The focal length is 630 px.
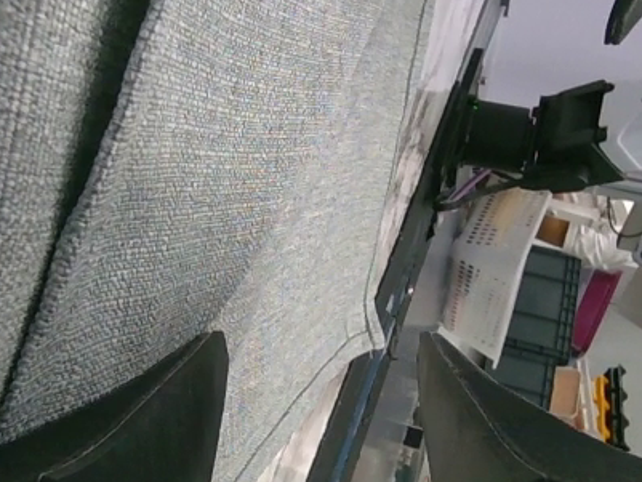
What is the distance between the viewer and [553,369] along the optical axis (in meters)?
2.583

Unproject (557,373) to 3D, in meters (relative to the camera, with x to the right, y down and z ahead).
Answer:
(1.006, 0.564, 2.606)

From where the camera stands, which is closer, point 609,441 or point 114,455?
point 114,455

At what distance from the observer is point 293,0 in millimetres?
150

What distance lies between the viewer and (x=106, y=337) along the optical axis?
0.111 metres

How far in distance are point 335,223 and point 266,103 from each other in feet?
0.314

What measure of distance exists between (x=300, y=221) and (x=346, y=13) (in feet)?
0.211

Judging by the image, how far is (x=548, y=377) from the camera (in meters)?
2.567

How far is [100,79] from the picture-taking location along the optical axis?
93mm

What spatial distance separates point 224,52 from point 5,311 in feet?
0.217

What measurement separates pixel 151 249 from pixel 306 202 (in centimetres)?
8.8

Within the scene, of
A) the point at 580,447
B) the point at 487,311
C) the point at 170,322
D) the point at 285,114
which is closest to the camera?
the point at 580,447

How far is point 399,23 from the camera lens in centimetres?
26.1

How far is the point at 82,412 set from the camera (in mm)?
92

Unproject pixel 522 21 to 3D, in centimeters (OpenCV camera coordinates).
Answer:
(26.3, -28.5, 81.9)

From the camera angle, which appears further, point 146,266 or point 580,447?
point 146,266

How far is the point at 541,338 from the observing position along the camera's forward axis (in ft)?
8.631

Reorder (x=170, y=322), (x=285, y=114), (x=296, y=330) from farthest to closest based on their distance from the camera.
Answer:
(x=296, y=330) → (x=285, y=114) → (x=170, y=322)

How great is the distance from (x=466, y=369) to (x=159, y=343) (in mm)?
62

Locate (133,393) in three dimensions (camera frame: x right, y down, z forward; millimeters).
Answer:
(-30, 25, 101)

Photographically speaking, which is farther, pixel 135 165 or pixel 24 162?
pixel 135 165

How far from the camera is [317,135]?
19.2 cm

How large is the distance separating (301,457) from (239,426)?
11.3cm
